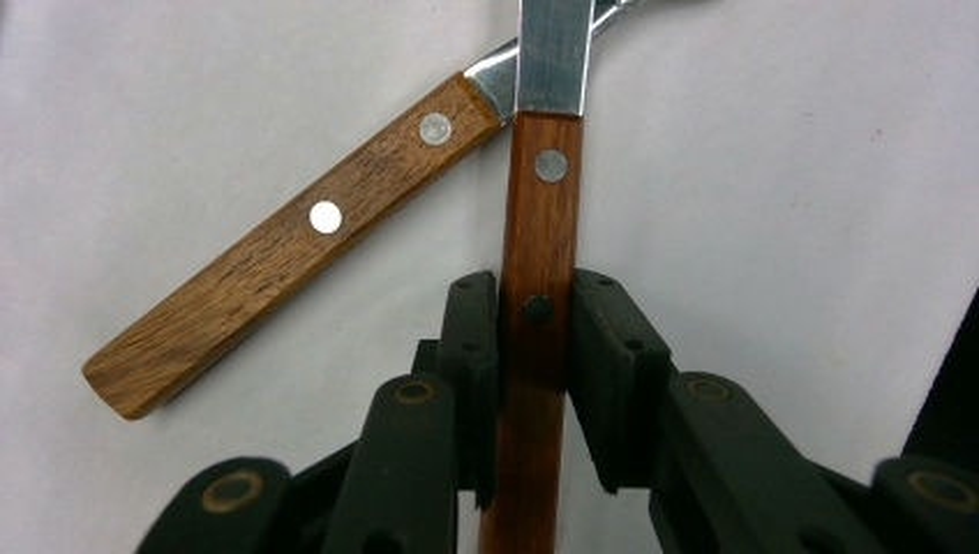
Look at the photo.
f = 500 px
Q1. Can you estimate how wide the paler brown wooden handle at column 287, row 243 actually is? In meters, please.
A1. ~0.014 m.

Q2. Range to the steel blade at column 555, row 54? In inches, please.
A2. ~3.4 in.

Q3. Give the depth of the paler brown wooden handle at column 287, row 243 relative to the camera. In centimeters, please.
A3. ~10.0 cm.

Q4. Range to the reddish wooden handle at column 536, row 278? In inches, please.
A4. ~3.5 in.

